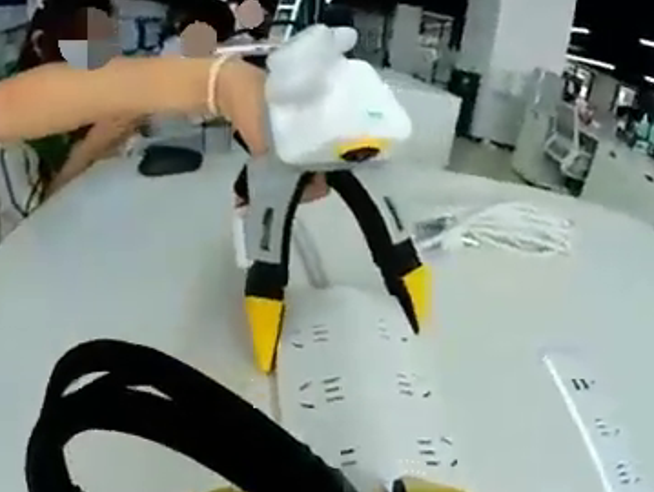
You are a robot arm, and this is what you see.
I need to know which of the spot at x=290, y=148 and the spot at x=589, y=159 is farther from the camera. The spot at x=589, y=159
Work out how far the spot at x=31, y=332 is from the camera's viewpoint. 241 millimetres
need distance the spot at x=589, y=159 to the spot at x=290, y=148 3074 millimetres
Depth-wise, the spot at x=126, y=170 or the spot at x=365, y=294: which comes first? The spot at x=365, y=294
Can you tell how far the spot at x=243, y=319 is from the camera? 286 millimetres
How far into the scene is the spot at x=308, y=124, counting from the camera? 198 millimetres
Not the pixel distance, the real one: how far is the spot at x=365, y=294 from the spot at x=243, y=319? 95 millimetres
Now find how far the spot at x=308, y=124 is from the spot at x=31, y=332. 265 millimetres
